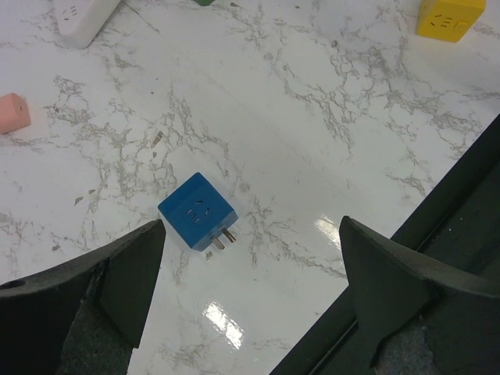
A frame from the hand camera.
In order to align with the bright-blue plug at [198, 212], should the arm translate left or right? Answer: left
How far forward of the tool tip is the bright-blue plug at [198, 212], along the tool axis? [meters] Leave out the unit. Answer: 0.103
